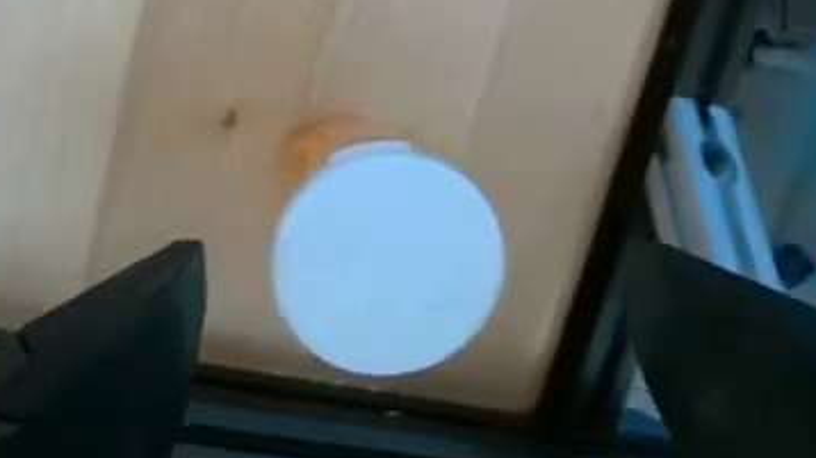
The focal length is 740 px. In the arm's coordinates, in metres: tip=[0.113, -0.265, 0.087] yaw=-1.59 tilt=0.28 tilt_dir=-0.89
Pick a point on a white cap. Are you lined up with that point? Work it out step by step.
White cap: pixel (388, 235)
Where the gripper would land: (357, 221)
Gap right in the picture ≈ 0.006 m
Gap up in the picture ≈ -0.004 m
Picture right, in the arm's axes = (cos(yaw), sin(yaw)) = (cos(-1.59), sin(-1.59)) = (-0.019, -1.000)
Picture up, in the arm's axes = (-sin(yaw), cos(yaw)) = (1.000, -0.019)
Move = gap right × picture right + gap up × picture up = 0.006 × (-0.019, -1.000) + (-0.004) × (1.000, -0.019) = (-0.004, -0.006) m
Goal = tip + move = (0.113, -0.265) + (-0.004, -0.006) = (0.109, -0.271) m
Length of the move = √((-0.004)² + (-0.006)²) = 0.007 m
Lined up (within 0.02 m)? 0.007 < 0.02, so yes
